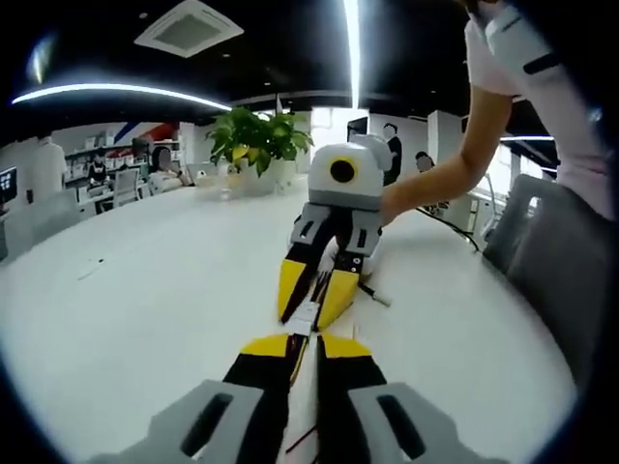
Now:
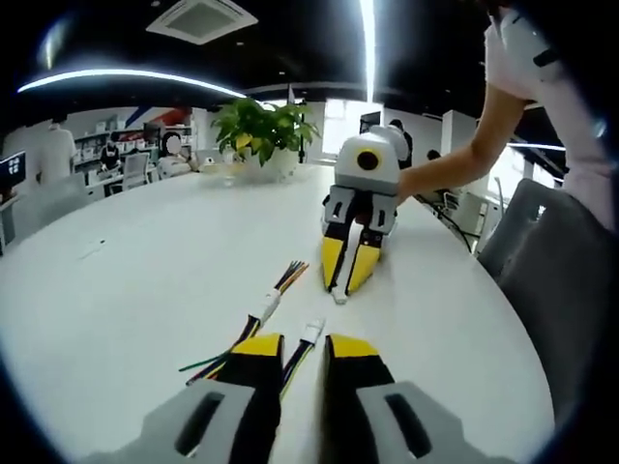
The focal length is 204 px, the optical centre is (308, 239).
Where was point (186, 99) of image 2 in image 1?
[174, 113]
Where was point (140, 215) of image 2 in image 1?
[138, 231]
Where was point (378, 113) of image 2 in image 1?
[365, 119]
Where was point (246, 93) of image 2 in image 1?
[232, 105]
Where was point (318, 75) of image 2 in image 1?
[304, 84]
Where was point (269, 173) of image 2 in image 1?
[266, 184]
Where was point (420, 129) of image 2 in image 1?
[407, 132]
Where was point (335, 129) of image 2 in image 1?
[322, 137]
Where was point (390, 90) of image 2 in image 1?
[375, 95]
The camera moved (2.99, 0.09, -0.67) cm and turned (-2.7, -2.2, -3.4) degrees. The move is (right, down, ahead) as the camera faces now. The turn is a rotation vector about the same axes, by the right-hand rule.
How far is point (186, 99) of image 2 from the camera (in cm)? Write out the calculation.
Same point in image 1: (174, 113)
Lens distortion: too large to triangulate
Depth ≈ 394.6 cm
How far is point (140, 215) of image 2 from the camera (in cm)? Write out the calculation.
Same point in image 1: (138, 231)
Lens distortion: too large to triangulate
Depth ≈ 33.6 cm
